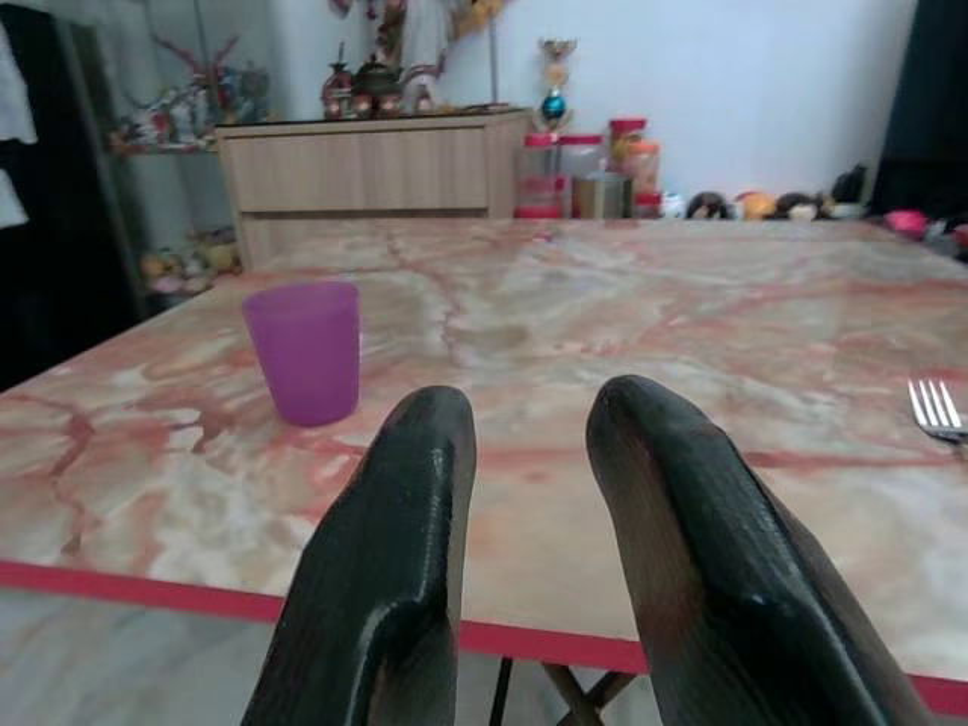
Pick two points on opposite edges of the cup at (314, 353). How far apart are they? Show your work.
Real size: about 5.7 cm
Opposite edges: (259, 356), (359, 352)
Size in the image = sqrt((359 - 259)^2 + (356 - 352)^2) = 100 px
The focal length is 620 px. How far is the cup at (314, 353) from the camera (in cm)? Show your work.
Depth = focal length * real size / size in the image = 620 * 5.7 / 100 = 35.3 cm
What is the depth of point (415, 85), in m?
1.272
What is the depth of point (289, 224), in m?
1.189
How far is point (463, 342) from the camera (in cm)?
49.7
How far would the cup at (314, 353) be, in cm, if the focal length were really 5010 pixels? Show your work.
Depth = focal length * real size / size in the image = 5010 * 5.7 / 100 = 285.6 cm
